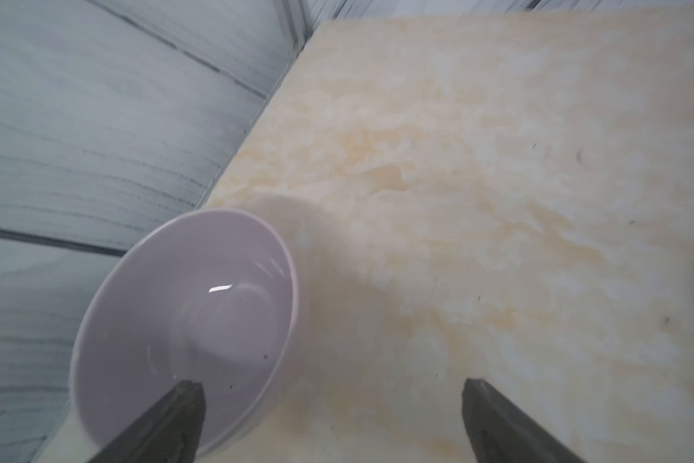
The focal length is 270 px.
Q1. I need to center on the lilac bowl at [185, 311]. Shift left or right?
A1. left

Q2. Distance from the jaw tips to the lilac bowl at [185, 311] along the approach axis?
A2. 72 mm

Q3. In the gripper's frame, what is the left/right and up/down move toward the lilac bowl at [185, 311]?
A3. 85 mm left; 41 mm down

